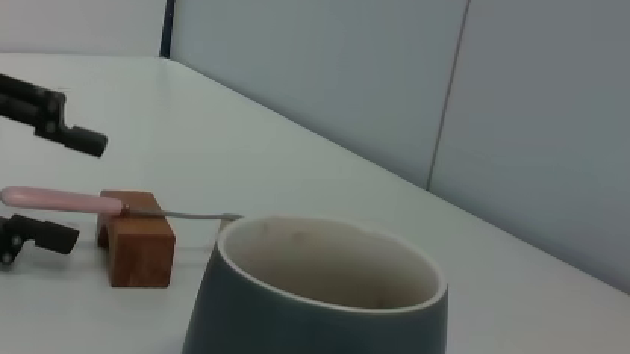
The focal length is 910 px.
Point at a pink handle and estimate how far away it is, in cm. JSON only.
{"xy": [34, 198], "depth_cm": 45.2}
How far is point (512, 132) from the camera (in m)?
0.628
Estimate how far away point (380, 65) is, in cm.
72.9
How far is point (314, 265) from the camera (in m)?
0.347
